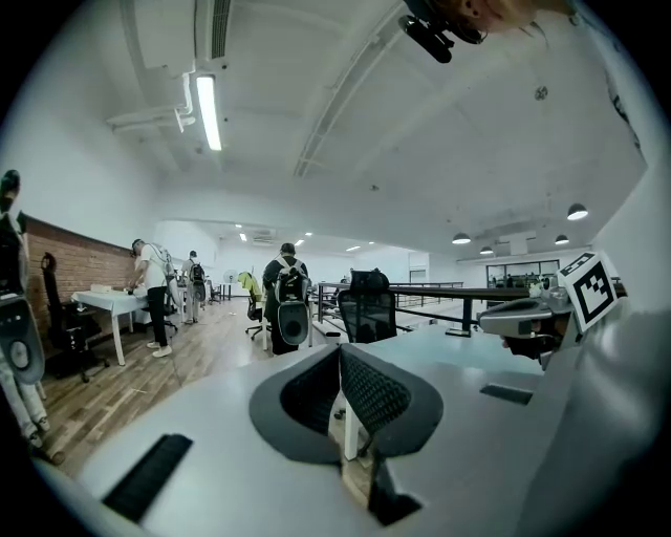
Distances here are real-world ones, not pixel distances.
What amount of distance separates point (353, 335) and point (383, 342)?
279 mm

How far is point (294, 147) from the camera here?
2267 mm

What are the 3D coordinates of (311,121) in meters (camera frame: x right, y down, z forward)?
(-0.340, -2.071, 1.789)

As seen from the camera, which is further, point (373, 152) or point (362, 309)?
point (373, 152)

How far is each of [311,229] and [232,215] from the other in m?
1.561

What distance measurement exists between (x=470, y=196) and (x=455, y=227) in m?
1.463

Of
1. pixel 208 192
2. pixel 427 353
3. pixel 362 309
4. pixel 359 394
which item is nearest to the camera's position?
pixel 359 394

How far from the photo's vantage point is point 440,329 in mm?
873

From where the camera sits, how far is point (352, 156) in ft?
8.534

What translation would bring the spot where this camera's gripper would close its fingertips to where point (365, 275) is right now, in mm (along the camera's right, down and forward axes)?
(220, 23, 1089)

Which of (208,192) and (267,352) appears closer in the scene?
(267,352)

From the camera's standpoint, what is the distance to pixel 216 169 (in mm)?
2324

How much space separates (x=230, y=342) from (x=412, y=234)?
15.766 feet

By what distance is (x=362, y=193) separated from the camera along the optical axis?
3535 mm

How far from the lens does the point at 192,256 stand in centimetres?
258.7

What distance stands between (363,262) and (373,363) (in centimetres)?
501.8

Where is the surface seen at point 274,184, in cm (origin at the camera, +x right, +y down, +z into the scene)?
(-122.2, -162.1, 283.3)

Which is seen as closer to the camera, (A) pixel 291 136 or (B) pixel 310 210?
(A) pixel 291 136

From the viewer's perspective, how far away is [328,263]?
4876 mm

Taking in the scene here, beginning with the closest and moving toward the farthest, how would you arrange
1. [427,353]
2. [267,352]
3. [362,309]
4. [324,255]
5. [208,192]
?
1. [427,353]
2. [362,309]
3. [267,352]
4. [208,192]
5. [324,255]

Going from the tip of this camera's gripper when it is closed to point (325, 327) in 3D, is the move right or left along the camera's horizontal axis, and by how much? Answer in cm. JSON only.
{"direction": "left", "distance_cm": 19.9}

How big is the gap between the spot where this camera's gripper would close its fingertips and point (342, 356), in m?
0.016

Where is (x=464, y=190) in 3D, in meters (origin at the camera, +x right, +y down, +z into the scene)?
(3.081, -1.793, 2.943)

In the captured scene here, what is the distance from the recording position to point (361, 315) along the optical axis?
1072 millimetres

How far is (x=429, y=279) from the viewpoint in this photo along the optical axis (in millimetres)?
4678

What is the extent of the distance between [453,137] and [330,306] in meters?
4.042

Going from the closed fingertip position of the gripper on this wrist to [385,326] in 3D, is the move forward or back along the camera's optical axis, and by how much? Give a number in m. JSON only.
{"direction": "forward", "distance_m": 1.016}
